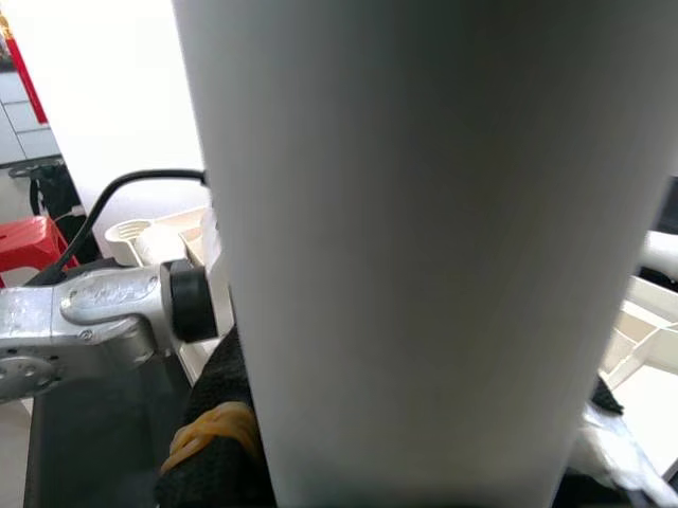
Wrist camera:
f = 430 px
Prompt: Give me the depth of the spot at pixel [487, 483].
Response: Around 64 millimetres

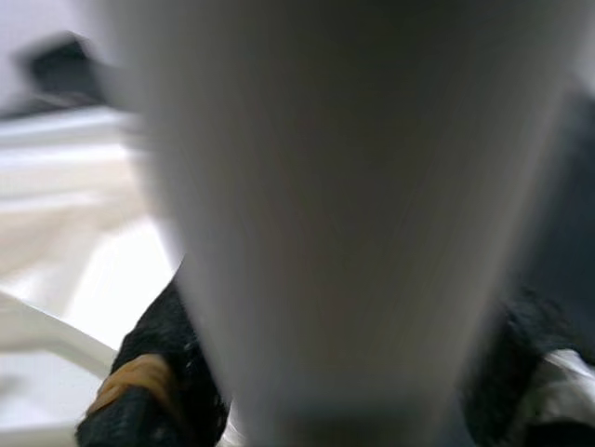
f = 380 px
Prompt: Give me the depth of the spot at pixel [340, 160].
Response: Around 43 millimetres

